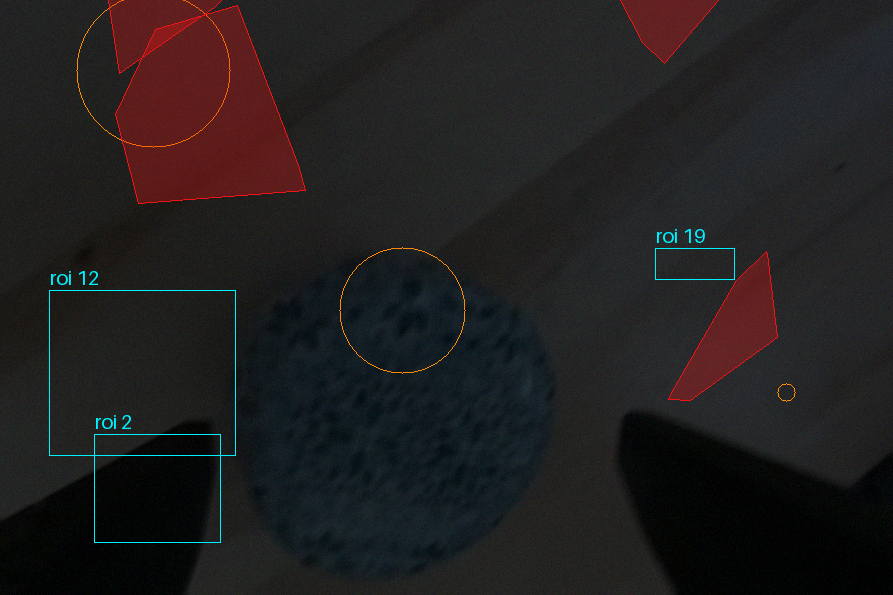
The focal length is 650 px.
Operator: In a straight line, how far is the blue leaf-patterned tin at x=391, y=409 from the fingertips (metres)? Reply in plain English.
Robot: 0.009 m in a straight line.
